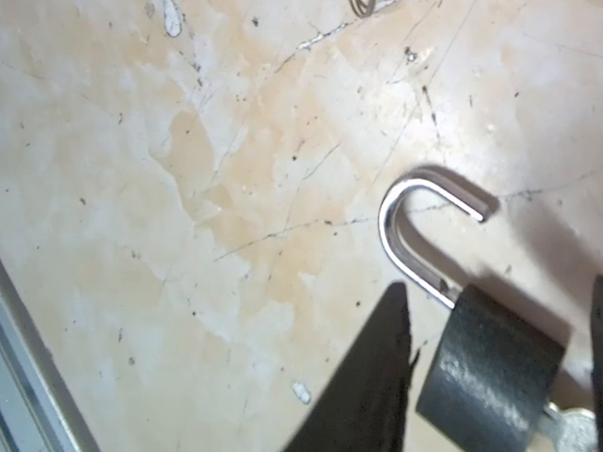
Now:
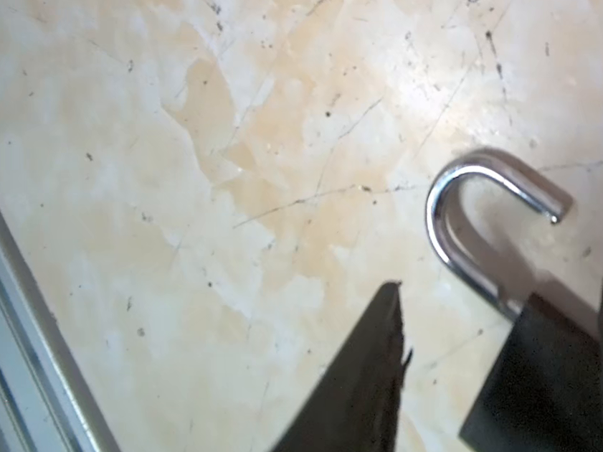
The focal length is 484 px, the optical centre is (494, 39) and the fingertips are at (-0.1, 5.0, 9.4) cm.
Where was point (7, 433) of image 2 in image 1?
out of view
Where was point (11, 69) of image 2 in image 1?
[8, 122]
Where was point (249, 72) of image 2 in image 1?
[226, 122]
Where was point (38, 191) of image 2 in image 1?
[34, 235]
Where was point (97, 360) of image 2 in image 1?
[91, 390]
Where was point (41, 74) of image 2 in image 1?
[37, 126]
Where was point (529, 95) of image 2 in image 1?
[458, 138]
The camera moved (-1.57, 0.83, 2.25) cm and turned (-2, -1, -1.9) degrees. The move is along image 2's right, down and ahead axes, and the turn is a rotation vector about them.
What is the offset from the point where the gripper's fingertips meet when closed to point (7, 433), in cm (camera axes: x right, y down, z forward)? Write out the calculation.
Match in image 1: out of view, so can't triangulate
Depth by eye ≈ 20.4 cm
Right of the camera ≈ -20.6 cm
Down from the camera ≈ 15.6 cm
Offset = (right, down, depth) - fingertips = (-20.6, 15.6, 20.4) - (-0.1, 5.0, 9.4) = (-20.5, 10.6, 11.0) cm
Would the fingertips close on that exact spot? no
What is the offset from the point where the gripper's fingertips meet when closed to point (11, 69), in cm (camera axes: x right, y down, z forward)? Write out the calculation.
Match in image 1: (8, 122)
Lens distortion: small, but non-square pixels can throw off triangulation
Depth by eye ≈ 19.9 cm
Right of the camera ≈ -20.0 cm
Down from the camera ≈ 1.1 cm
Offset = (right, down, depth) - fingertips = (-20.0, 1.1, 19.9) - (-0.1, 5.0, 9.4) = (-19.9, -3.9, 10.5) cm
Would the fingertips close on that exact spot? no
